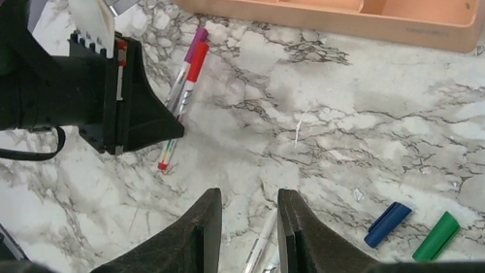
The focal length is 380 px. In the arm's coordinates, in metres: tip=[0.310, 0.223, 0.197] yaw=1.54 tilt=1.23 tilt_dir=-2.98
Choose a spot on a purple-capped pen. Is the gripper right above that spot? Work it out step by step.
Purple-capped pen: at (202, 34)
Where the gripper would land: (366, 229)
Offset right in the image ~ -0.159 m
Offset up in the image ~ 0.220 m
Image right, in the arm's axes = (cos(yaw), sin(yaw)) = (cos(1.54), sin(1.54)) = (0.031, 1.000)
Image up, in the arm's axes = (-sin(yaw), cos(yaw)) = (-1.000, 0.031)
Move = offset right * image right + offset up * image up = -0.159 * (0.031, 1.000) + 0.220 * (-1.000, 0.031) = (-0.225, -0.152) m
Target = tip + move = (0.310, 0.223) + (-0.225, -0.152) = (0.085, 0.071) m
Distance to move = sqrt((-0.225)**2 + (-0.152)**2) = 0.272 m
Lined up (within 0.02 m)? 0.272 >= 0.02, so no
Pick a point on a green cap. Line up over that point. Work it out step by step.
Green cap: at (445, 229)
Where the gripper would land: (366, 229)
Offset right in the image ~ 0.057 m
Offset up in the image ~ -0.003 m
Image right, in the arm's axes = (cos(yaw), sin(yaw)) = (cos(1.54), sin(1.54)) = (0.031, 1.000)
Image up, in the arm's axes = (-sin(yaw), cos(yaw)) = (-1.000, 0.031)
Move = offset right * image right + offset up * image up = 0.057 * (0.031, 1.000) + (-0.003) * (-1.000, 0.031) = (0.005, 0.057) m
Target = tip + move = (0.310, 0.223) + (0.005, 0.057) = (0.315, 0.280) m
Distance to move = sqrt(0.005**2 + 0.057**2) = 0.057 m
Lined up before moving (within 0.02 m)? 0.057 >= 0.02, so no
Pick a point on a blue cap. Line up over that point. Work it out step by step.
Blue cap: at (396, 214)
Where the gripper would land: (366, 229)
Offset right in the image ~ 0.025 m
Offset up in the image ~ 0.010 m
Image right, in the arm's axes = (cos(yaw), sin(yaw)) = (cos(1.54), sin(1.54)) = (0.031, 1.000)
Image up, in the arm's axes = (-sin(yaw), cos(yaw)) = (-1.000, 0.031)
Move = offset right * image right + offset up * image up = 0.025 * (0.031, 1.000) + 0.010 * (-1.000, 0.031) = (-0.009, 0.025) m
Target = tip + move = (0.310, 0.223) + (-0.009, 0.025) = (0.301, 0.248) m
Distance to move = sqrt((-0.009)**2 + 0.025**2) = 0.027 m
Lined up before moving (within 0.02 m)? 0.027 >= 0.02, so no
